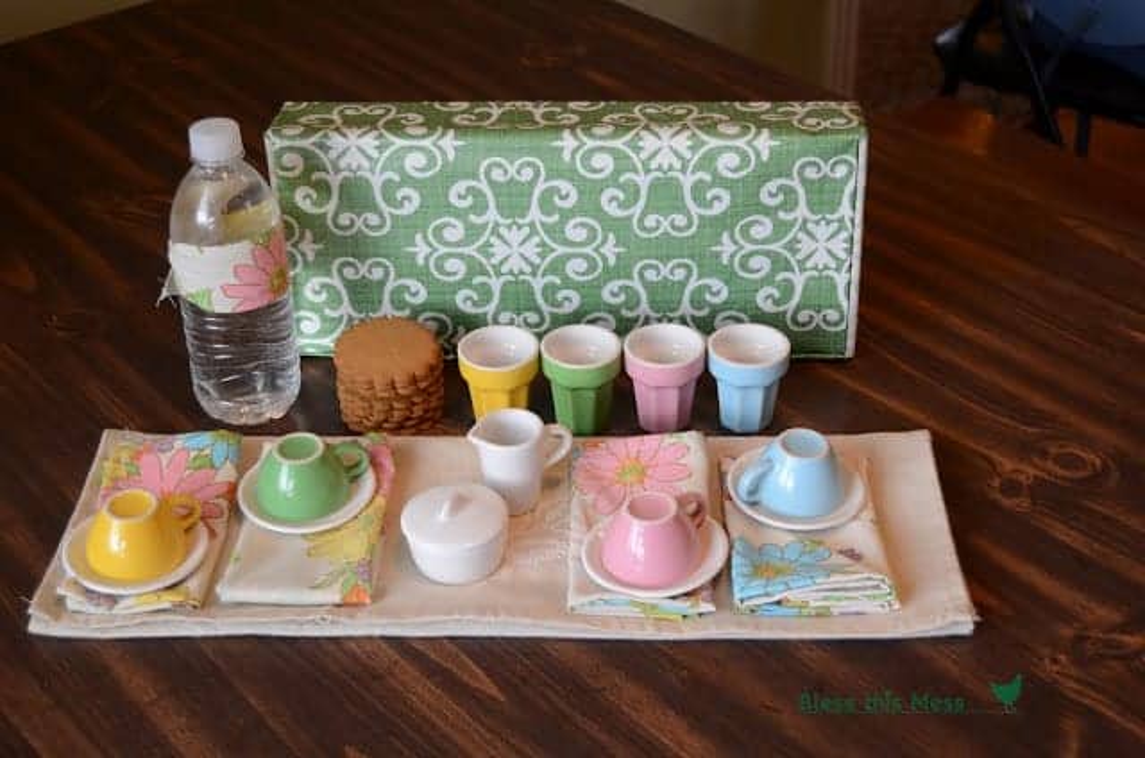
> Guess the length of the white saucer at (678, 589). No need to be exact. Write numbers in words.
eight centimetres
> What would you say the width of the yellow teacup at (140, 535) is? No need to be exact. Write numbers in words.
five centimetres
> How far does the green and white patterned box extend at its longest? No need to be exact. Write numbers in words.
thirty-eight centimetres
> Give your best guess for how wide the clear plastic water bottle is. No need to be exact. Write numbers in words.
eight centimetres
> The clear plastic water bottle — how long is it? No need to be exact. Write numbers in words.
twenty centimetres
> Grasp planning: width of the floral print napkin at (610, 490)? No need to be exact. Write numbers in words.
nine centimetres
